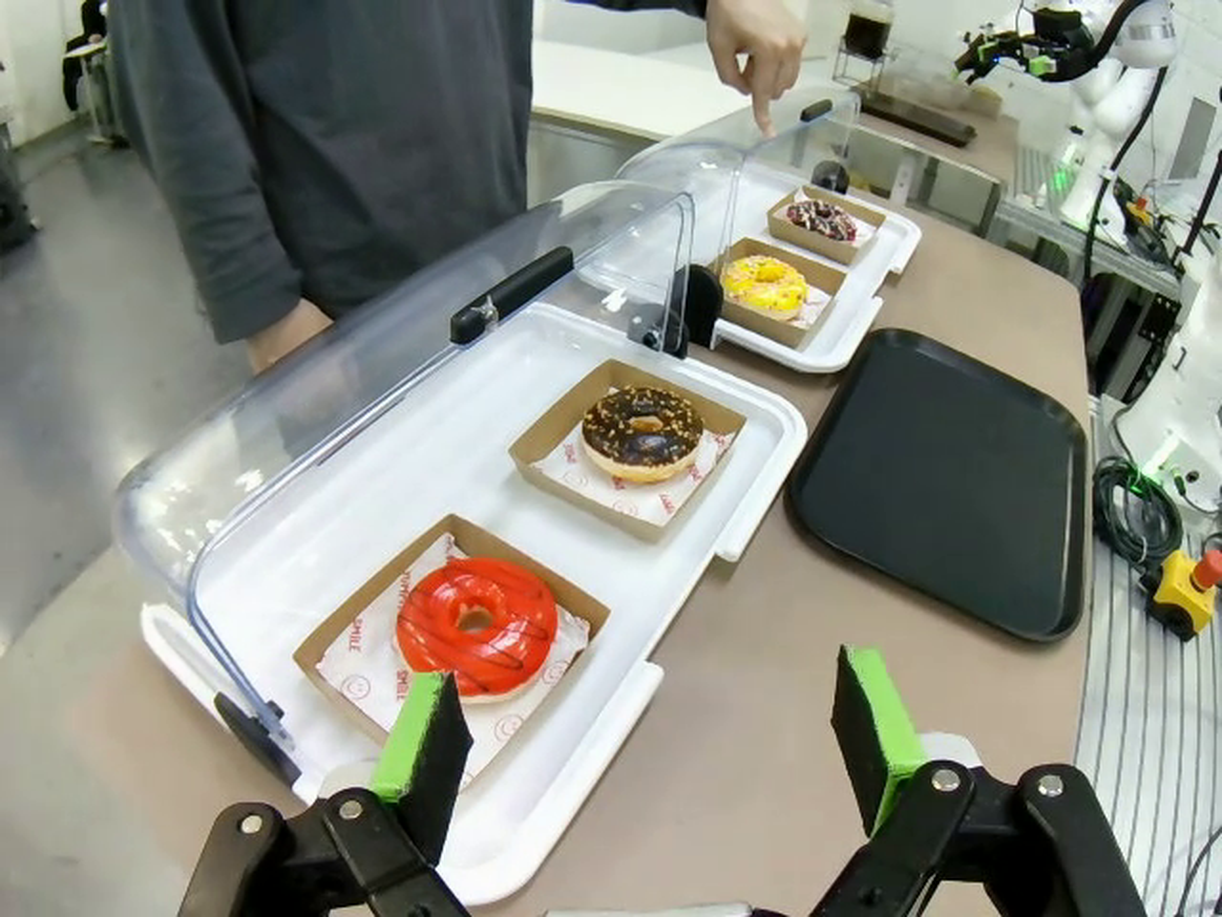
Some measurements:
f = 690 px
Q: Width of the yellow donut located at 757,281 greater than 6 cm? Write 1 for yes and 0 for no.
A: 1
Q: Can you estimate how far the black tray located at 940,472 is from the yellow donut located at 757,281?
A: 27.8 cm
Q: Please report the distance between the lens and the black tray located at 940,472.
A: 56.8 cm
